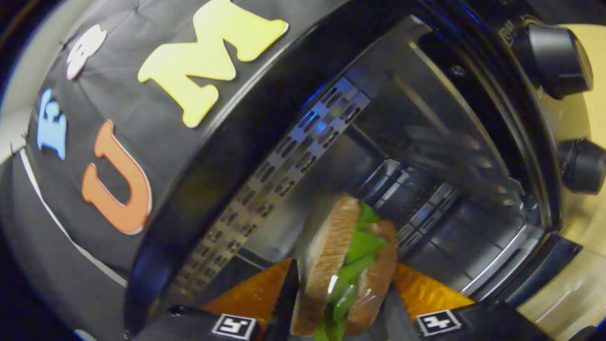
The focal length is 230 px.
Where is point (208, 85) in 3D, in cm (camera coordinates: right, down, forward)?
(-22.8, -22.3, 47.3)

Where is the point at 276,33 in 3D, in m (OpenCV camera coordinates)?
(-0.074, -0.372, 0.456)

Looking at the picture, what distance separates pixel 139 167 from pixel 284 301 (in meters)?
0.595

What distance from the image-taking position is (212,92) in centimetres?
47.5

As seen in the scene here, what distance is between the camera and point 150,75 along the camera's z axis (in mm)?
461

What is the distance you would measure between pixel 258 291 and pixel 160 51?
67.8 centimetres

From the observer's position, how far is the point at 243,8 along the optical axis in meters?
0.442

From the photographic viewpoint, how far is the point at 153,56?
0.453 meters

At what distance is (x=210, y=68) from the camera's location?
0.467 meters

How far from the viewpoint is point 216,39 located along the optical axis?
0.456 m

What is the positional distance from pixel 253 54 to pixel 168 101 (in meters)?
0.245

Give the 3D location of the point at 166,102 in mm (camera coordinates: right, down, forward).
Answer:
(-345, -190, 473)

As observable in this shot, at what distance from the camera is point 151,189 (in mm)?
504

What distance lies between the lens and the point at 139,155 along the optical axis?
19.24 inches

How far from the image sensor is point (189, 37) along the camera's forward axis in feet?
1.480
